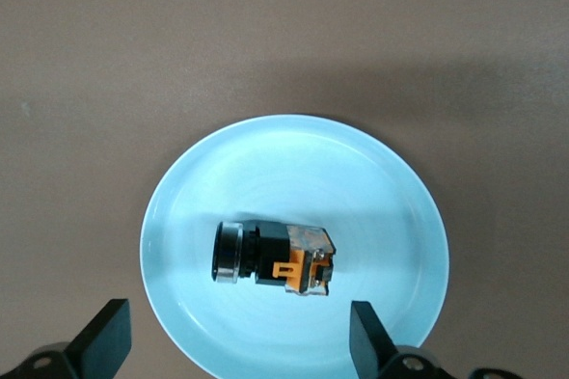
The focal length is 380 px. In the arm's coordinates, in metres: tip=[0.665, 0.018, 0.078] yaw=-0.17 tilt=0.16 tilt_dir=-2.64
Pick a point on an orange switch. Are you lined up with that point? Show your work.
Orange switch: pixel (276, 257)
Spot straight below the gripper: (255, 276)
Error right in the picture ≈ 0.012 m
Error up in the picture ≈ 0.012 m
Picture right, in the arm's axes = (cos(yaw), sin(yaw)) = (cos(-0.17), sin(-0.17)) = (0.986, -0.169)
Picture up, in the arm's axes = (-sin(yaw), cos(yaw)) = (0.169, 0.986)
Move = error right × picture right + error up × picture up = 0.012 × (0.986, -0.169) + 0.012 × (0.169, 0.986) = (0.014, 0.010) m
Target = tip + move = (0.665, 0.018) + (0.014, 0.010) = (0.679, 0.028) m
Distance to move = √(0.014² + 0.010²) = 0.017 m
Lined up (within 0.02 m)? 0.017 < 0.02, so yes
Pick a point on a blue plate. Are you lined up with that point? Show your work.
Blue plate: pixel (377, 186)
Spot straight below the gripper: (255, 276)
Error right in the picture ≈ 0.069 m
Error up in the picture ≈ 0.046 m
Picture right, in the arm's axes = (cos(yaw), sin(yaw)) = (cos(-0.17), sin(-0.17)) = (0.986, -0.169)
Picture up, in the arm's axes = (-sin(yaw), cos(yaw)) = (0.169, 0.986)
Move = error right × picture right + error up × picture up = 0.069 × (0.986, -0.169) + 0.046 × (0.169, 0.986) = (0.076, 0.034) m
Target = tip + move = (0.665, 0.018) + (0.076, 0.034) = (0.741, 0.052) m
Distance to move = √(0.076² + 0.034²) = 0.083 m
Lined up (within 0.02 m)? 0.083 ≥ 0.02, so no
